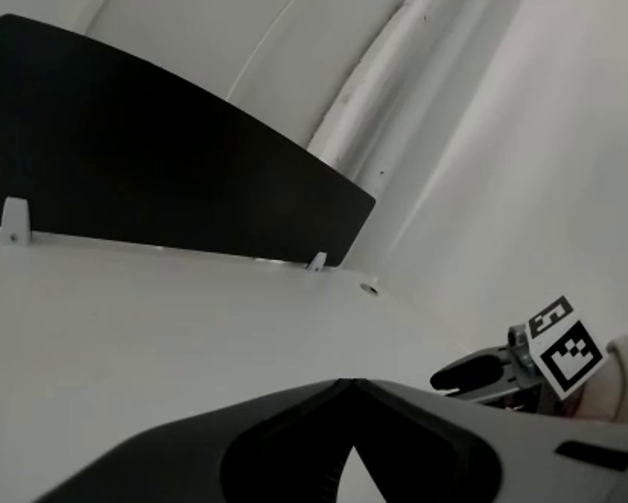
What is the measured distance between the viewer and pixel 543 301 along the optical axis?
0.563 metres

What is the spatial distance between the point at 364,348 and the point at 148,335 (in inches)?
13.51

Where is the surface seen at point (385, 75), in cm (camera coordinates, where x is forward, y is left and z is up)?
(47.9, -16.0, 44.1)

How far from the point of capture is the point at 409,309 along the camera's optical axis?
77.9 cm

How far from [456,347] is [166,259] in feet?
2.760

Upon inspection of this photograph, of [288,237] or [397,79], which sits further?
[397,79]

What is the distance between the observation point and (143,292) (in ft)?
0.893

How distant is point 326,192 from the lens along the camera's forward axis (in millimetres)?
521

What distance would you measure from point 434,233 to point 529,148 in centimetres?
51.6

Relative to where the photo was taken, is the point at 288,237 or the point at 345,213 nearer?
the point at 288,237

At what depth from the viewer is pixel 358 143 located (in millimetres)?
635

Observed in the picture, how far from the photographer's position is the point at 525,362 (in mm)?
157

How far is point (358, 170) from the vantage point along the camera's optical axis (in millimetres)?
679

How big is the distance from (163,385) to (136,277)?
172mm

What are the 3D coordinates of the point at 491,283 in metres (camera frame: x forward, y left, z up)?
(0.678, -0.643, -0.107)

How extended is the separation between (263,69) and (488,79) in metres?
0.937

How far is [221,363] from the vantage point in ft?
0.784

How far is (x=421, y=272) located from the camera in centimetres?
82.9

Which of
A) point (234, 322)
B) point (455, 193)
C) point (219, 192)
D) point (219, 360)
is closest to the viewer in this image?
point (219, 360)

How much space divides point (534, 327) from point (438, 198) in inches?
29.27

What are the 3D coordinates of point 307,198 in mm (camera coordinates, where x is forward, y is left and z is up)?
(497, 14, 115)

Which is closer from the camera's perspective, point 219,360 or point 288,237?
point 219,360

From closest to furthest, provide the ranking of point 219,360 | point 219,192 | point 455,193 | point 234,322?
point 219,360, point 234,322, point 219,192, point 455,193
